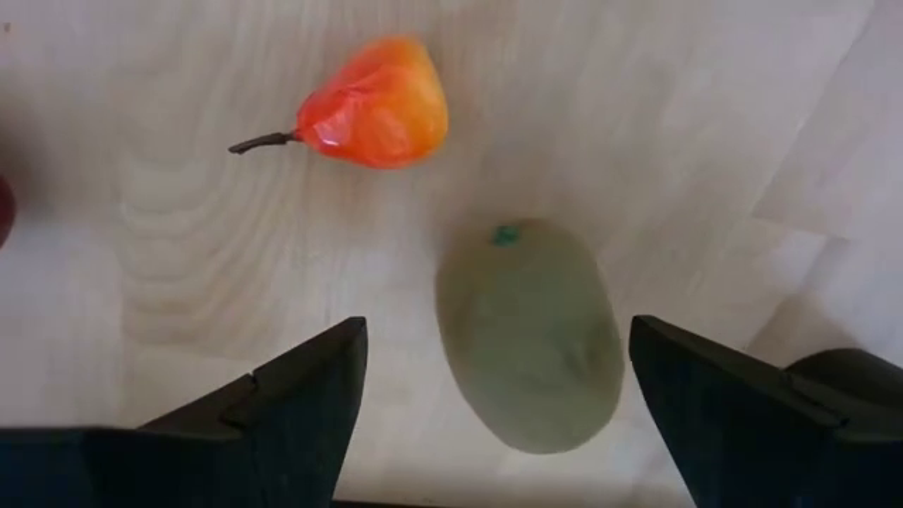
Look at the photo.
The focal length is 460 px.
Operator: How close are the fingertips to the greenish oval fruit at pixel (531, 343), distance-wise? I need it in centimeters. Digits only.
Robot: 1.3
